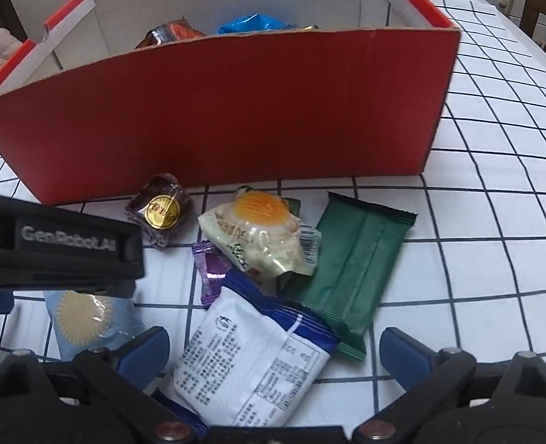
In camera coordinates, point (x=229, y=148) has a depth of 19cm.
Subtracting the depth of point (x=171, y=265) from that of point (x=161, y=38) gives 5cm.
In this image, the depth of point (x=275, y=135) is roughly 18cm.
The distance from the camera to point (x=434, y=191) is 21cm.
